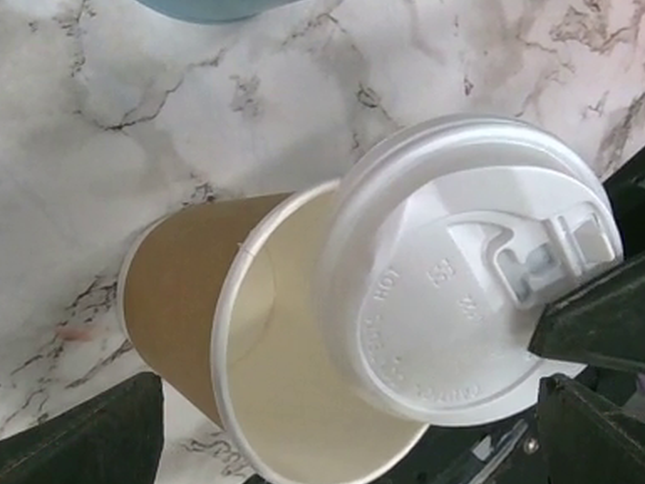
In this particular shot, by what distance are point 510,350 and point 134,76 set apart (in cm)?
15.3

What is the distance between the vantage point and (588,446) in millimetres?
108

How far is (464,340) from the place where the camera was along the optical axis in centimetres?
16.4

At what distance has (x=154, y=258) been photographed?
0.684ft

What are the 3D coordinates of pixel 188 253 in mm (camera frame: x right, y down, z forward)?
(-37, 4, 186)

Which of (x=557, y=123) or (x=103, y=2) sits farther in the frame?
(x=557, y=123)

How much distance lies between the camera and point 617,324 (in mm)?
162

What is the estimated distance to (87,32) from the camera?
0.724 ft

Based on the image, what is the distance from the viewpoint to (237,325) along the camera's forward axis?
257 mm

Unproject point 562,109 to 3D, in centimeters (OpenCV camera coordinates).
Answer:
(14.4, -7.9, 39.0)

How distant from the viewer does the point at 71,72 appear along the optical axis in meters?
0.22

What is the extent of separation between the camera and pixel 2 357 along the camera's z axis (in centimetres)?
21.0

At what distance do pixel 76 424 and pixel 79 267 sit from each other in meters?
0.12

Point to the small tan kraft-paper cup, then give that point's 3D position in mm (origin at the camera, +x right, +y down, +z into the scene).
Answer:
[181, 317], at (-37, 20, 176)

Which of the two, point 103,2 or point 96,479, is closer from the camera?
point 96,479

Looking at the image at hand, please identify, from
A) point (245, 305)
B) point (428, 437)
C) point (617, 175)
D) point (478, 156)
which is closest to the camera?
point (478, 156)

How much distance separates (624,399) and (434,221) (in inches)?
15.76

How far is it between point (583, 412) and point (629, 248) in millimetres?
96
